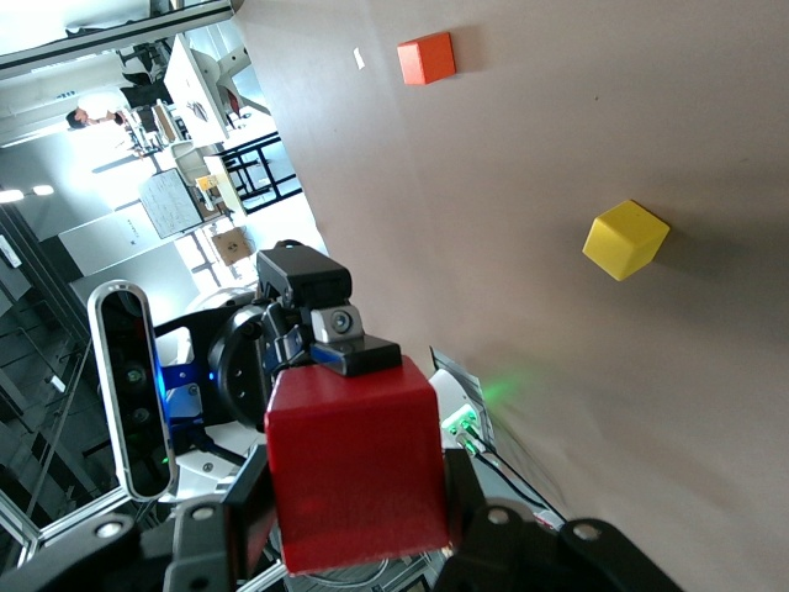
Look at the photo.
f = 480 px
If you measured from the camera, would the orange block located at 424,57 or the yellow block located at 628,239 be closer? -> It's the yellow block.
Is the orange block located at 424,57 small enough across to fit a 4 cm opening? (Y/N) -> N
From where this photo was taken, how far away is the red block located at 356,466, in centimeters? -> The depth is 13.2 cm.
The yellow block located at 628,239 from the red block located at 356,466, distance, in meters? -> The distance is about 0.392 m.
